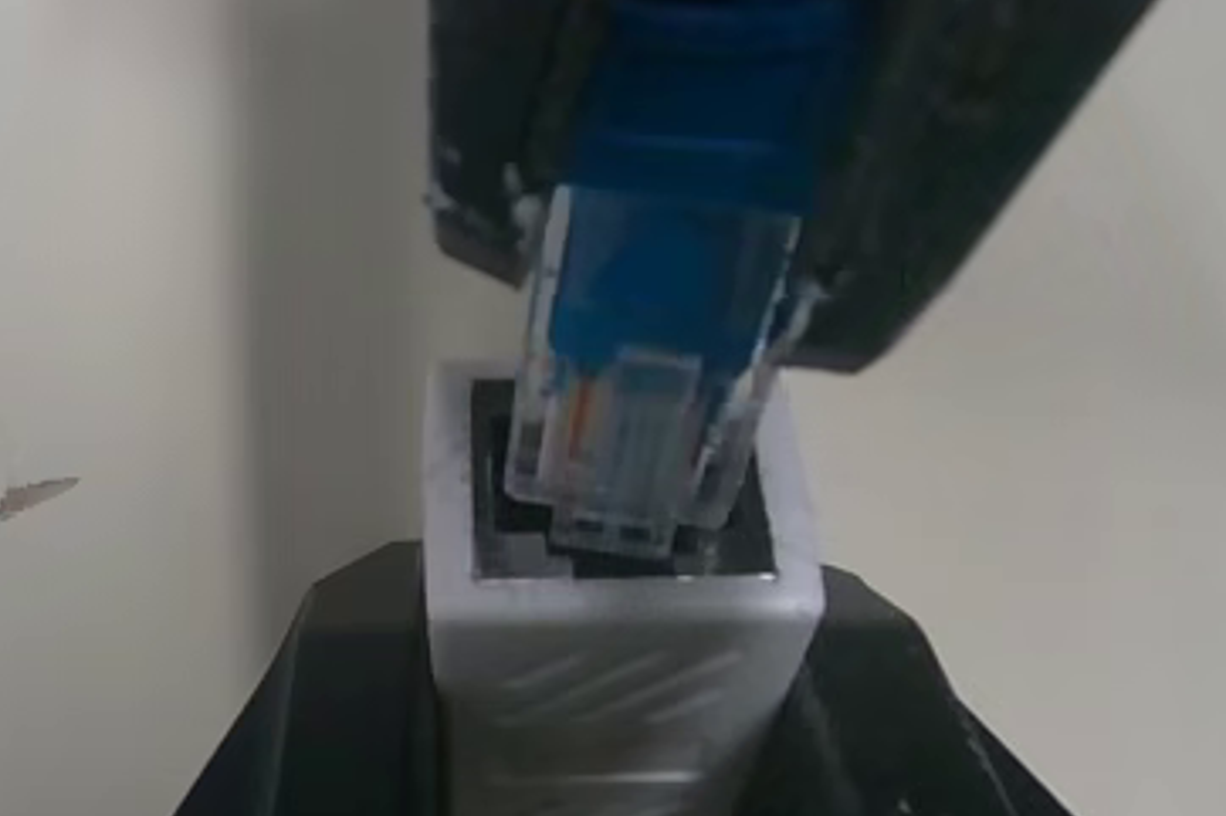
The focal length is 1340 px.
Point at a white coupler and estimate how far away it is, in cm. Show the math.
Pixel: (621, 665)
Endpoints: (428, 616), (821, 616)
Size in the image = 821 - 428 = 393 px
Real size ≈ 2.1 cm
Distance from the camera = focal length · real size / size in the image = 1340 · 2.1 / 393 = 7.2 cm
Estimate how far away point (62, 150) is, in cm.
12.7
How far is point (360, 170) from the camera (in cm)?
12.7
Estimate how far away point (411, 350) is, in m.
0.12
